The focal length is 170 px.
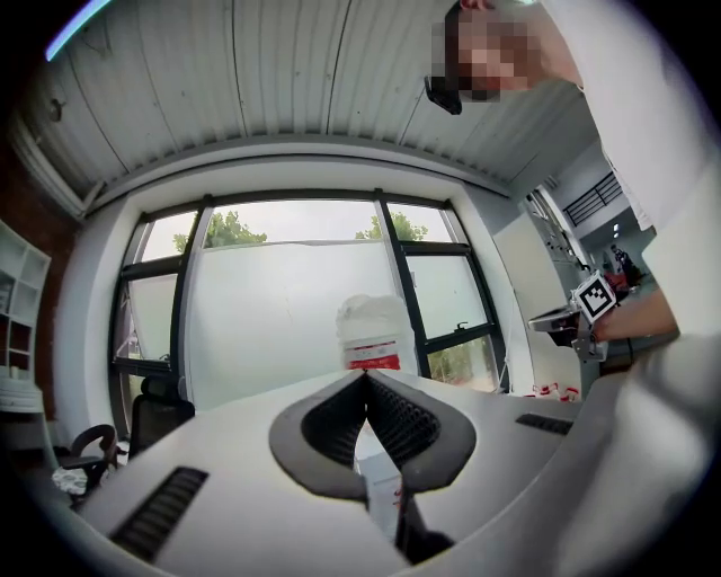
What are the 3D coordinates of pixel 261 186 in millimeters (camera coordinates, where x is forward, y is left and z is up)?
(1268, 898, 905)

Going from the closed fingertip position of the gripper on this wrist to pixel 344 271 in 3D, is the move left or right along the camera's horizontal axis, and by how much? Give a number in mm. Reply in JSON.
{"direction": "left", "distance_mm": 144}

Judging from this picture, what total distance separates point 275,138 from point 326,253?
3.564ft

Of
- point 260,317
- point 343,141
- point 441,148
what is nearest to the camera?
point 260,317

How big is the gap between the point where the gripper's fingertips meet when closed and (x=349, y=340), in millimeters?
445

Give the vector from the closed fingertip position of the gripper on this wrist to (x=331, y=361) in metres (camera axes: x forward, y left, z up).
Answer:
(0.938, 0.206, -0.429)

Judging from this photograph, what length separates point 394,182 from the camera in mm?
1527

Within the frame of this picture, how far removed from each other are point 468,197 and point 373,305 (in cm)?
181.1

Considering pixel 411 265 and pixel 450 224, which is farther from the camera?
pixel 450 224

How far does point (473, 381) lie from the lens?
1245mm

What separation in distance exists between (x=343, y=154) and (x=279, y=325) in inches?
57.87

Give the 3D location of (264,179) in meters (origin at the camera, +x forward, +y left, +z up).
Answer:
(1.210, 0.846, 0.931)

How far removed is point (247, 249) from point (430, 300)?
4.947ft

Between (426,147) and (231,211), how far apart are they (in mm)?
2037

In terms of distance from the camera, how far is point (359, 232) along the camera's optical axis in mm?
1437

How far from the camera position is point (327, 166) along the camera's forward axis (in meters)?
1.25

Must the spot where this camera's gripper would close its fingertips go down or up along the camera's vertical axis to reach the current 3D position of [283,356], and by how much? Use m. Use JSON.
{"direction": "down", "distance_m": 0.392}

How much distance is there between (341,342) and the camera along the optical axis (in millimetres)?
556

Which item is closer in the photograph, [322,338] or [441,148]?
[322,338]

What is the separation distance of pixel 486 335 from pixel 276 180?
7.732 feet

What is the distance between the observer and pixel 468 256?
158.0cm

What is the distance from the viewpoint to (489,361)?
1.35 metres

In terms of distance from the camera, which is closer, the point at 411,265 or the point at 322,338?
the point at 322,338

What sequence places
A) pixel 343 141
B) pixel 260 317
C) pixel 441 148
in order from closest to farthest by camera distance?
1. pixel 260 317
2. pixel 343 141
3. pixel 441 148

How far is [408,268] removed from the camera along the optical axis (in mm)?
1330

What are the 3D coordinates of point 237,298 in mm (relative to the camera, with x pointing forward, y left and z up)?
(1030, 869, -75)

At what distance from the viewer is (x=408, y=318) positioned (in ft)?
2.02
